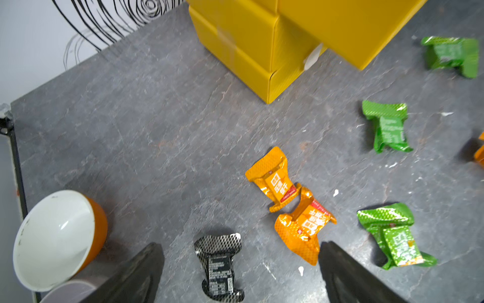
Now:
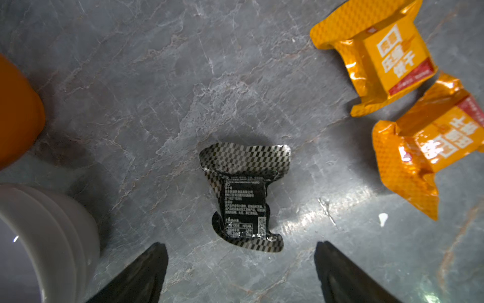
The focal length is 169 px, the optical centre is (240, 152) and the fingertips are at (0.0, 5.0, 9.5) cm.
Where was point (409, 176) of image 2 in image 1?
[303, 242]
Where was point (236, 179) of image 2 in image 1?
[214, 256]
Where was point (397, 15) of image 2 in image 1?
[277, 167]
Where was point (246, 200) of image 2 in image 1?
[220, 268]
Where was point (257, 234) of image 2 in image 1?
[228, 291]
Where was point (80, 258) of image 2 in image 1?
out of view
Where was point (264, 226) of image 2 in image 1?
[231, 284]
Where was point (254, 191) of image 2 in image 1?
[224, 262]
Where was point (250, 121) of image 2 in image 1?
[221, 220]
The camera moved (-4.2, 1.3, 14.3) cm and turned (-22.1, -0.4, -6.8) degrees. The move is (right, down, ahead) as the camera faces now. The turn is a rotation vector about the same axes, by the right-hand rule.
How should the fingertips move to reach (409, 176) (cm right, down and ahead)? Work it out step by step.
In image 1: (303, 242)
Lens distortion: small
Corrected for the turn = (303, 242) rotated by (22.1, 0.4, 6.8) degrees = (291, 176)
Parallax in x = 291 - 409 = -118 px
Pixels from centre = 291 - 240 = 51 px
Depth = (focal length * move right - pixels from centre * move ahead) / parallax = (169 * (-4.2) - 51 * 14.3) / (-118) = (-709.8 - 729.3) / (-118) = -1439.1 / (-118) = 12.2 cm
Right of the camera = (x - centre x) * depth / focal length = (409 - 240) * 12.2 / 169 = 12.2 cm
Down from the camera = (y - centre y) * depth / focal length = (176 - 152) * 12.2 / 169 = 1.7 cm
From the fingertips = (right, down, depth) - fingertips = (12.2, 1.7, 12.2) - (0.0, 5.0, 9.5) = (12.2, -3.3, 2.7) cm
Is that point where the fingertips would close? no
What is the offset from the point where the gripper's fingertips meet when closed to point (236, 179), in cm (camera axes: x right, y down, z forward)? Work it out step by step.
In image 1: (214, 256)
Lens distortion: small
Corrected for the turn = (214, 256) rotated by (22.1, 0.4, 6.8) degrees = (212, 177)
Parallax in x = 212 - 236 = -24 px
Pixels from centre = 212 - 240 = -28 px
Depth = (focal length * move right - pixels from centre * move ahead) / parallax = (169 * (-4.2) - (-28) * 14.3) / (-24) = (-709.8 - (-400.4)) / (-24) = -309.4 / (-24) = 12.9 cm
Right of the camera ~ -0.3 cm
Down from the camera ~ 1.9 cm
From the fingertips = (right, down, depth) - fingertips = (-0.3, 1.9, 12.9) - (0.0, 5.0, 9.5) = (-0.3, -3.1, 3.4) cm
Is that point where the fingertips would close? no
